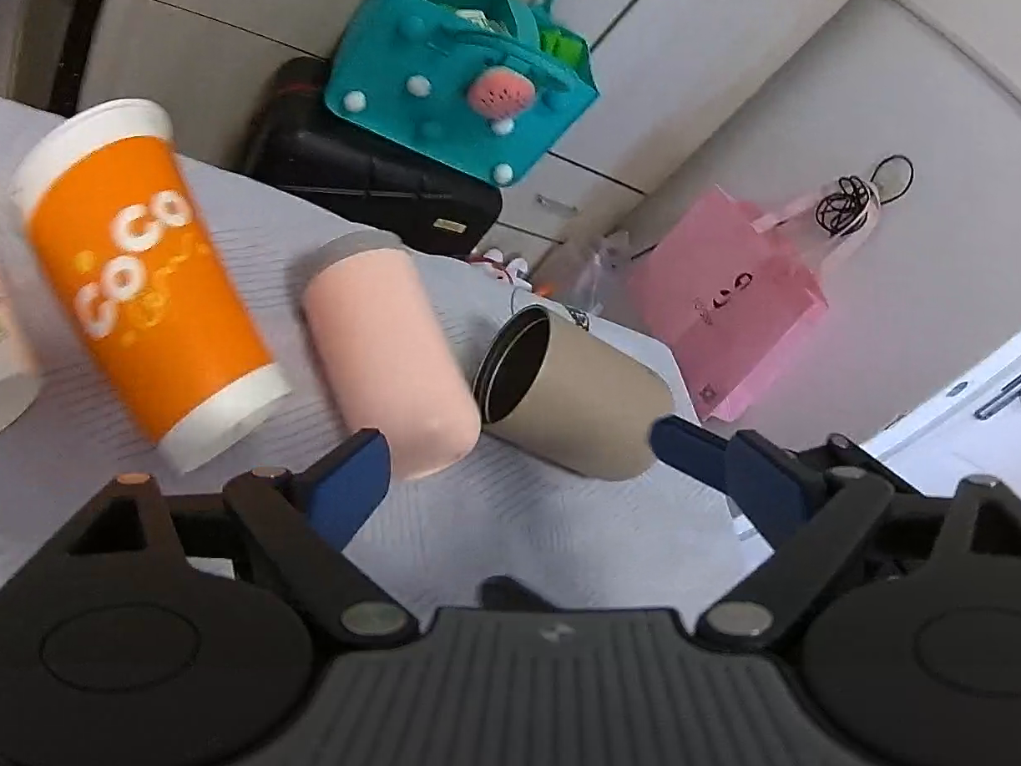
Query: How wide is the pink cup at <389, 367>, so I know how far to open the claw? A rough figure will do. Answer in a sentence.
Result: The pink cup at <389, 367> has a width of 6 centimetres.
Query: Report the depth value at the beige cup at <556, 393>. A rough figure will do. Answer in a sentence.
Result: The camera sees the beige cup at <556, 393> at a depth of 32 centimetres.
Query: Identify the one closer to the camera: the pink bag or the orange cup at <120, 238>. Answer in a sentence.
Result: Weighing the pink bag against the orange cup at <120, 238> for camera distance, the nearer is the orange cup.
